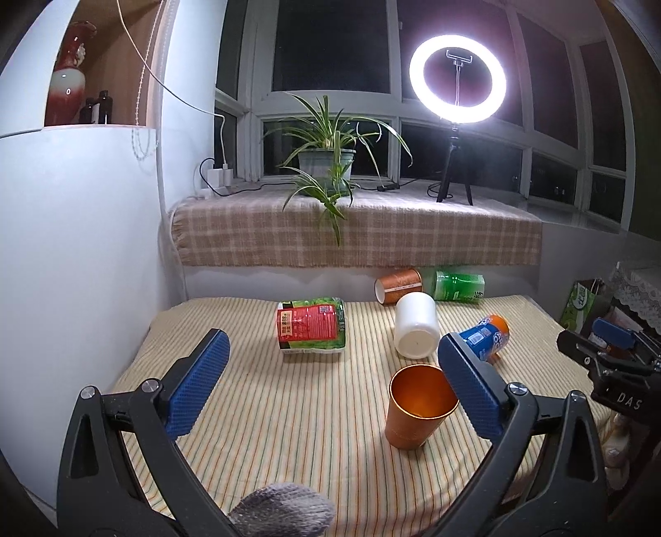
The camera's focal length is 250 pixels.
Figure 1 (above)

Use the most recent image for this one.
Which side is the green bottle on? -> Right.
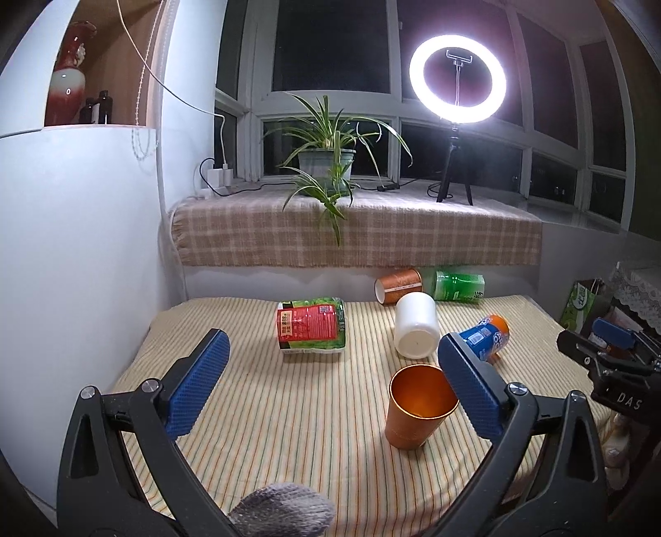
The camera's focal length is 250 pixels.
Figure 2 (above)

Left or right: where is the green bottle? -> Right.
